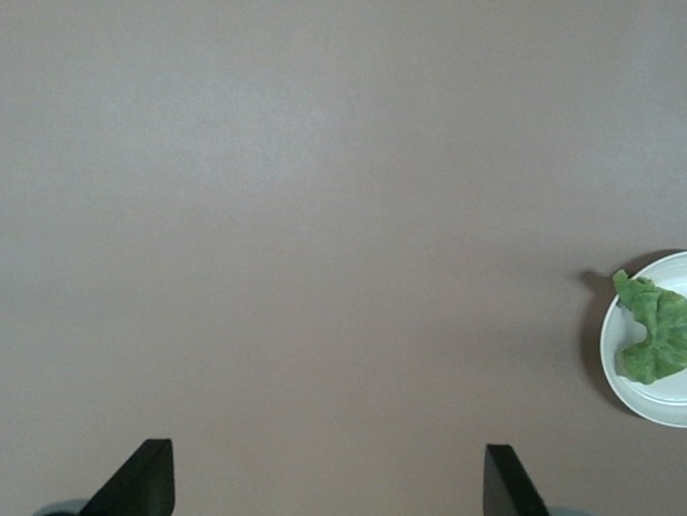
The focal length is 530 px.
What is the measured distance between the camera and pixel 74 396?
66.0 centimetres

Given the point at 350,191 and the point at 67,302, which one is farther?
the point at 67,302

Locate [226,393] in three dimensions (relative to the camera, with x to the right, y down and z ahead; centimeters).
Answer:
(-14.0, 16.3, 63.7)

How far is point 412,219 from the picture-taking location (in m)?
0.586

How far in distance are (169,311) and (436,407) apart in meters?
0.335

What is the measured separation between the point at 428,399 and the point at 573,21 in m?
0.438

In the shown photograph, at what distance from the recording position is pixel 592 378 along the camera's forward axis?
1.923 feet

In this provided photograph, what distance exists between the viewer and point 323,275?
60.5cm

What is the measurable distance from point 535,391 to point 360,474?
0.230m

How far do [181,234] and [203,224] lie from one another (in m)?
0.029

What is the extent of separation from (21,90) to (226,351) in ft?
1.243

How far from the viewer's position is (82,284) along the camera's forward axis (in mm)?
639

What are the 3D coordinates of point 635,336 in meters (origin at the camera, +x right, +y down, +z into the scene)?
(0.323, 0.086, 0.566)

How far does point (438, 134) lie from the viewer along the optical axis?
57.1cm

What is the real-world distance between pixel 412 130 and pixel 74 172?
0.391 m

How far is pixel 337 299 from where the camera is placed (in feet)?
1.992

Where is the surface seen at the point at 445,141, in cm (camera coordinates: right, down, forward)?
(11.0, -12.6, 57.1)

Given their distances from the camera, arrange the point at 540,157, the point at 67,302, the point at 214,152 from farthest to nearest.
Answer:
the point at 67,302
the point at 214,152
the point at 540,157

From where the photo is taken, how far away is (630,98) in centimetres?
54.4

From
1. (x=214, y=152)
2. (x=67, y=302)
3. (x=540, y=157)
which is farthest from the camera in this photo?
(x=67, y=302)

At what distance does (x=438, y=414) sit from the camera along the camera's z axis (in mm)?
612

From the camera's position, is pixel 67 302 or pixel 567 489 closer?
pixel 567 489
